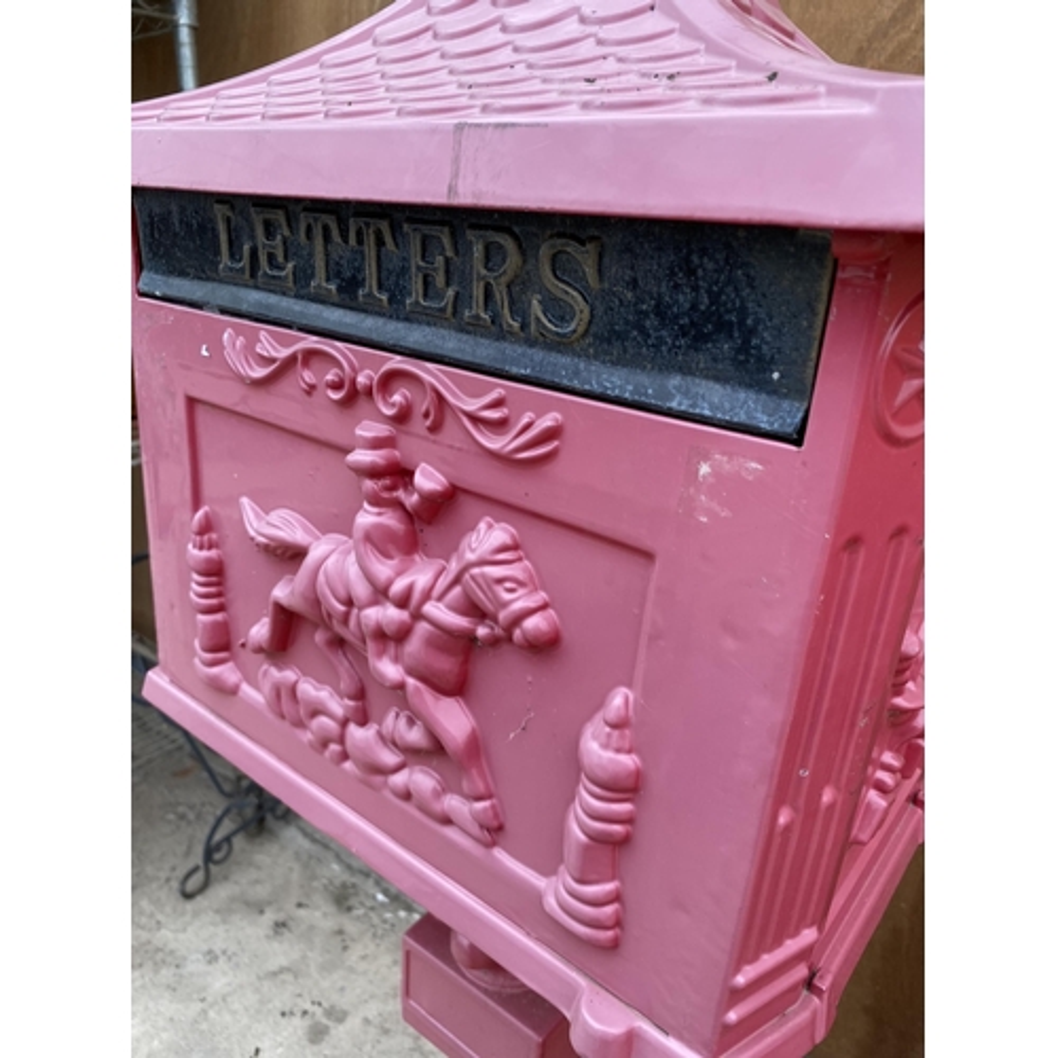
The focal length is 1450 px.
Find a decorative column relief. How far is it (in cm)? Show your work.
Location: (597, 826)
Opposite edges: (580, 938), (618, 688)
Span in the image = sqrt((618 - 580)**2 + (938 - 688)**2) = 253 px
Physical span ~ 7.2 cm
Depth = focal length * physical span / span in the image = 1450 * 7.2 / 253 = 41.3 cm
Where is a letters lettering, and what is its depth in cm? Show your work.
Location: (415, 265)
Opposite edges: (216, 235), (597, 290)
Span in the image = sqrt((597 - 216)**2 + (290 - 235)**2) = 385 px
Physical span ~ 11.3 cm
Depth = focal length * physical span / span in the image = 1450 * 11.3 / 385 = 42.6 cm
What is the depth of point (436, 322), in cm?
42.7
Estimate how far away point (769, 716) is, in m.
0.379
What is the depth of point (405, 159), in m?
0.402
